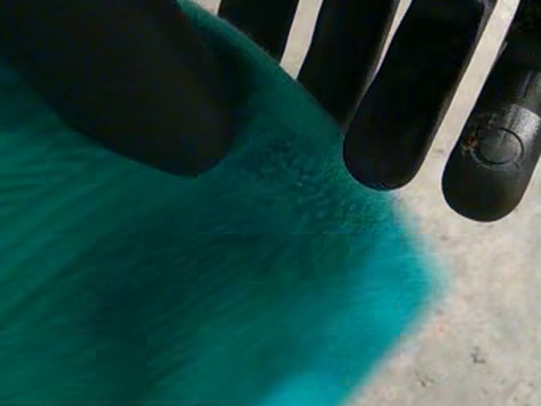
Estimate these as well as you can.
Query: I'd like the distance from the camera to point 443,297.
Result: The camera is 57.1 centimeters from point 443,297.
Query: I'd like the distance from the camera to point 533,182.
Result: The camera is 61.5 centimeters from point 533,182.
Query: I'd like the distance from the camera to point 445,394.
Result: The camera is 55.0 centimeters from point 445,394.
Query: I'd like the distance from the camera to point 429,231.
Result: The camera is 58.3 centimeters from point 429,231.
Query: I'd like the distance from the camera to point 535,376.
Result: The camera is 56.8 centimeters from point 535,376.
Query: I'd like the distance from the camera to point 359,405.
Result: The camera is 53.5 centimeters from point 359,405.
